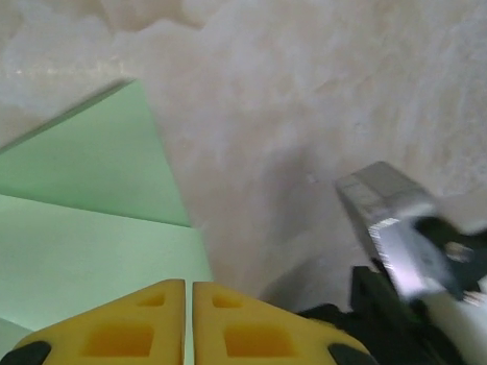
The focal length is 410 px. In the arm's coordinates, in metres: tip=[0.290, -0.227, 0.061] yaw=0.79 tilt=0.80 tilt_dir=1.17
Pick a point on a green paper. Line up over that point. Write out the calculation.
Green paper: pixel (31, 263)
Going straight down, the gripper lands at: (86, 242)
Gap right in the picture: about -0.018 m
Gap up in the picture: about -0.002 m
Picture right, in the arm's axes = (cos(yaw), sin(yaw)) = (cos(0.79), sin(0.79)) = (0.704, 0.710)
Picture up, in the arm's axes = (-sin(yaw), cos(yaw)) = (-0.710, 0.704)
Move = gap right * picture right + gap up * picture up = -0.018 * (0.704, 0.710) + (-0.002) * (-0.710, 0.704) = (-0.011, -0.014) m
Goal = tip + move = (0.290, -0.227) + (-0.011, -0.014) = (0.279, -0.241) m
Distance to move = sqrt((-0.011)^2 + (-0.014)^2) = 0.018 m
Lined up before moving (within 0.02 m)? 0.018 < 0.02, so yes
